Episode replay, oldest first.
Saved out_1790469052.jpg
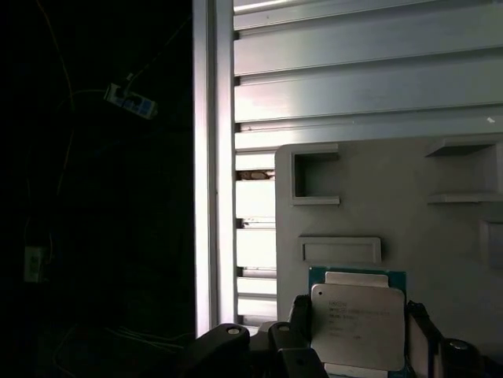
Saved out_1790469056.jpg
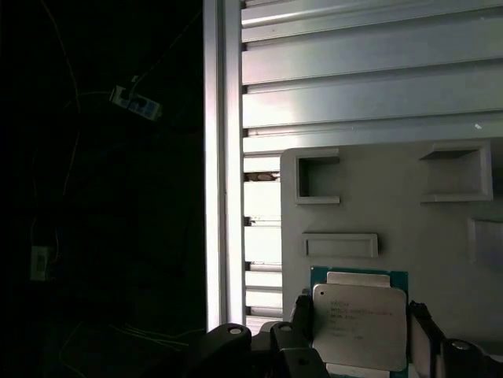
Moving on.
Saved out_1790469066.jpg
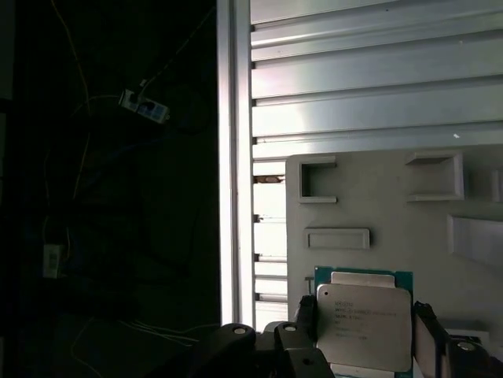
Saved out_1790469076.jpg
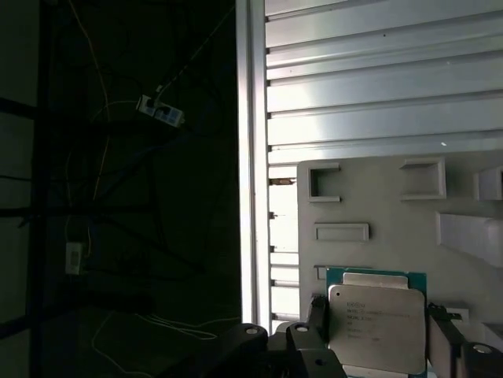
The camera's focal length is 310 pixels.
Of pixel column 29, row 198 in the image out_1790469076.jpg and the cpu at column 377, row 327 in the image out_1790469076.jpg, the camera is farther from pixel column 29, row 198 in the image out_1790469076.jpg.
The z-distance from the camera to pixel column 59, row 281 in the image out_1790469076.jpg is 144.8 cm.
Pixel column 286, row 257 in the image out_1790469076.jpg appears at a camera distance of 36.5 cm.
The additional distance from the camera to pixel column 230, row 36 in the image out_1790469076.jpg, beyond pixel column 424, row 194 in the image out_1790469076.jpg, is 92.4 cm.
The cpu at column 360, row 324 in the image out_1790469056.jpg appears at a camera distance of 13.2 cm.
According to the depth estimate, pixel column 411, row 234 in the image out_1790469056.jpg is 23.4 cm from the camera.
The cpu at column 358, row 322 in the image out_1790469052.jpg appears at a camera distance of 13.4 cm.
